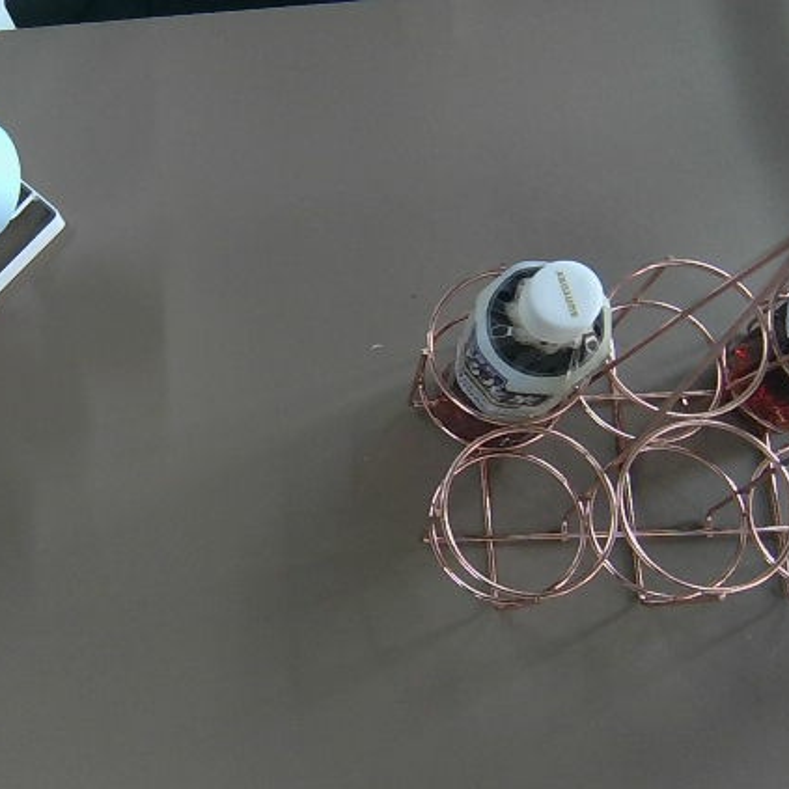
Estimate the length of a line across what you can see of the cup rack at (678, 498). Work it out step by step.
Actual size ≈ 22.0 cm
Edge pixels: (639, 269), (648, 605)
Size in the image = √((648 - 639)² + (605 - 269)²) = 336 px
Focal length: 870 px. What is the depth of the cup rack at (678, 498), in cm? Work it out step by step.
Distance = focal length · actual size / size in the image = 870 · 22.0 / 336 = 57.0 cm
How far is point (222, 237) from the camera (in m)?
0.604
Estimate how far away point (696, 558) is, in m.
0.531
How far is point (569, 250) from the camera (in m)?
0.584
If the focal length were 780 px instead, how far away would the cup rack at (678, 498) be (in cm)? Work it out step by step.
Distance = focal length · actual size / size in the image = 780 · 22.0 / 336 = 51.1 cm
